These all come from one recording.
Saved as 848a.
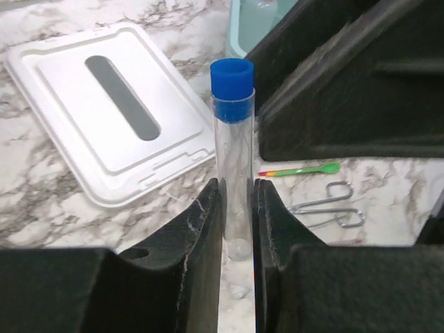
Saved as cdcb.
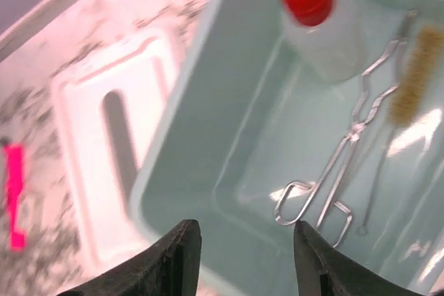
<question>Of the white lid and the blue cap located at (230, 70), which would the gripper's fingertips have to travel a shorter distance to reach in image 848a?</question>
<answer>blue cap</answer>
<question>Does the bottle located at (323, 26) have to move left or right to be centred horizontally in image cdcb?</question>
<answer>left</answer>
